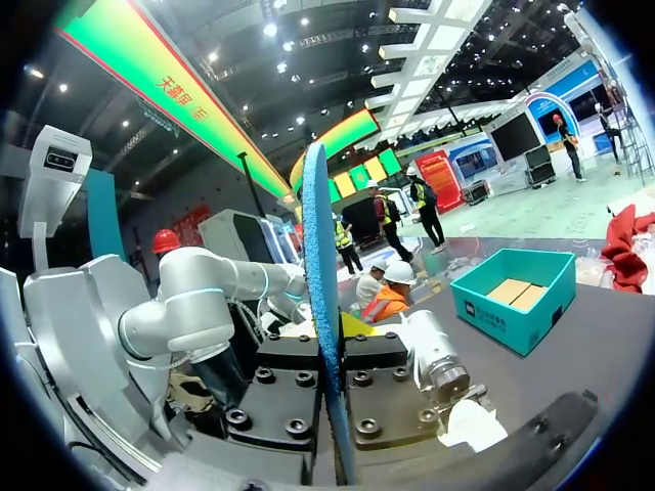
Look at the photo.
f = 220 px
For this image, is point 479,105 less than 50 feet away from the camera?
yes
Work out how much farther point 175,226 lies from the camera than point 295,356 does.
21 feet
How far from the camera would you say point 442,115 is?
24 feet
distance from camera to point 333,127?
24 feet
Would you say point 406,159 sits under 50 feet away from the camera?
yes
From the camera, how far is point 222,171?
24 feet
